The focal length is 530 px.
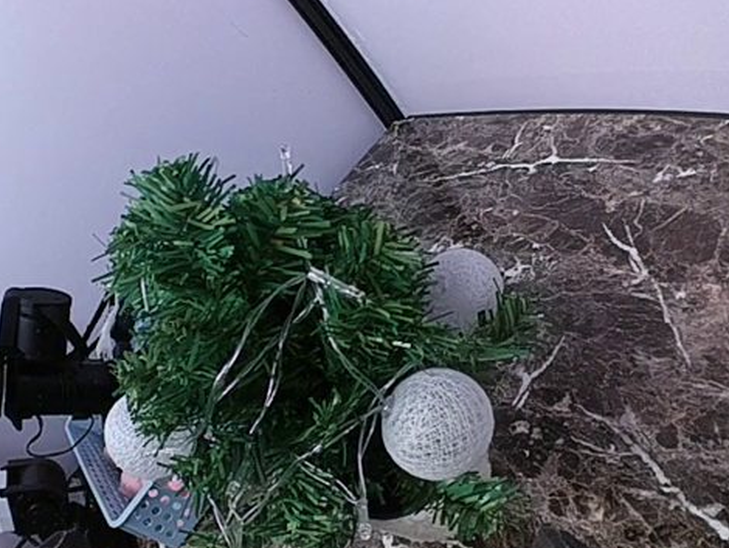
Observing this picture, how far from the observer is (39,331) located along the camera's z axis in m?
0.42

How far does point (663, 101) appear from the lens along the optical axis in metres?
0.52

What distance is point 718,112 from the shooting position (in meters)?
0.47

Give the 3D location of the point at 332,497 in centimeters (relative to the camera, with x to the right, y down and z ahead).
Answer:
(-1.2, 9.6, 21.6)

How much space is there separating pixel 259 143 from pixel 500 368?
0.53m

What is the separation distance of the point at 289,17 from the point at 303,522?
2.541ft

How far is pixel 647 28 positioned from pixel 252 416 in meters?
0.53

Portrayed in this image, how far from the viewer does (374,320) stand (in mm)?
213

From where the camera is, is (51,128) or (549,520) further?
(51,128)

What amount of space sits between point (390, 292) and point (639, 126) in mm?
440

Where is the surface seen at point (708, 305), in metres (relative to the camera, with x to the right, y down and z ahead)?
(0.257, 0.020, 0.341)

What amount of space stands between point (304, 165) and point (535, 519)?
2.157 feet

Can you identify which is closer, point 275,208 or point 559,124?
point 275,208

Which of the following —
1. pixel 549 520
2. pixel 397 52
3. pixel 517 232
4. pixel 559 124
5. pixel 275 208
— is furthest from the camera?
pixel 397 52

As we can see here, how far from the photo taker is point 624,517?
281 millimetres

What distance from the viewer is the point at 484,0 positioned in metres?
0.58

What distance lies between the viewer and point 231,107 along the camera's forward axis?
2.460 feet

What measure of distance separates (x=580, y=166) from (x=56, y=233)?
2.126 ft

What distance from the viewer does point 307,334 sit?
0.768ft

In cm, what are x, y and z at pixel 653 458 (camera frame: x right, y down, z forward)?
(18.9, 11.5, 29.5)

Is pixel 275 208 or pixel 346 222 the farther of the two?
pixel 346 222

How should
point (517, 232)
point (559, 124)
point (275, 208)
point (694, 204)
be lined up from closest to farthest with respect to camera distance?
point (275, 208), point (694, 204), point (517, 232), point (559, 124)

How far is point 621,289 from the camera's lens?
39.9 centimetres
